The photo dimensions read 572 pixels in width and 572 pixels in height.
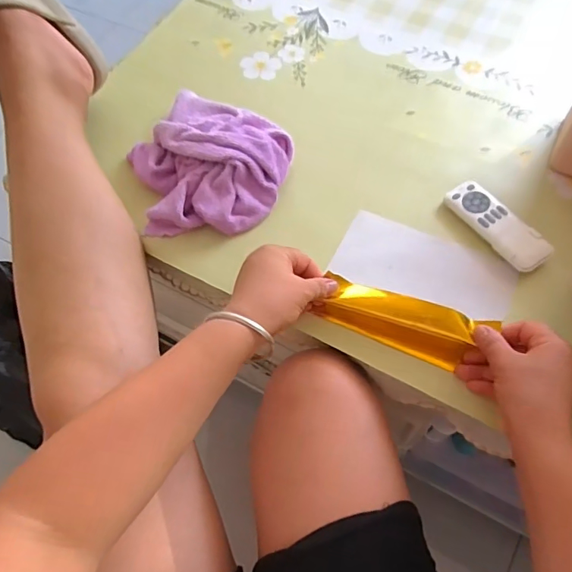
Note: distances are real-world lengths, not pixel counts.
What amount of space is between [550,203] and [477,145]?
0.116m

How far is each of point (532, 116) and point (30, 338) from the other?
646 millimetres

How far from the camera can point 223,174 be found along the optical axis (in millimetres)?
542

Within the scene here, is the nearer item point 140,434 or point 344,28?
point 140,434

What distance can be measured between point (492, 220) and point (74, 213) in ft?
1.456

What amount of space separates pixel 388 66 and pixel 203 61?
0.836ft

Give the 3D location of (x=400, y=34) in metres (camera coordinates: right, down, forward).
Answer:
(0.164, -0.346, 0.722)

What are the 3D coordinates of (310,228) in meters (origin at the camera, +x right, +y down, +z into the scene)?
(0.029, -0.060, 0.553)

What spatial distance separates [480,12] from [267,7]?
312 mm

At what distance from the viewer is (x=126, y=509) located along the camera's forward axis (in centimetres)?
31.4

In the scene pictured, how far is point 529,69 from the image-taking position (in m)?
0.668

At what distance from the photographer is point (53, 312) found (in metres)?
0.464

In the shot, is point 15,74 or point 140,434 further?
point 15,74

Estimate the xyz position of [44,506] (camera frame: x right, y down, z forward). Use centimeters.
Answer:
(-15.0, 13.9, 27.5)

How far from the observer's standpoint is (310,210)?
565 mm

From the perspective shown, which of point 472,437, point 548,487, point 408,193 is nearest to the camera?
point 548,487

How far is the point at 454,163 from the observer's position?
58.7 cm

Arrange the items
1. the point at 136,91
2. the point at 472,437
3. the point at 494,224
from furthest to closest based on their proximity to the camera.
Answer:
the point at 136,91 → the point at 494,224 → the point at 472,437

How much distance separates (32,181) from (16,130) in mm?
65

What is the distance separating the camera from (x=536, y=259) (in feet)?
1.613

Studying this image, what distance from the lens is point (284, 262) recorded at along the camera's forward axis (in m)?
0.432

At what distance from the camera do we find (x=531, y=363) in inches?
14.26

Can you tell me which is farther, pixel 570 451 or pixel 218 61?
pixel 218 61
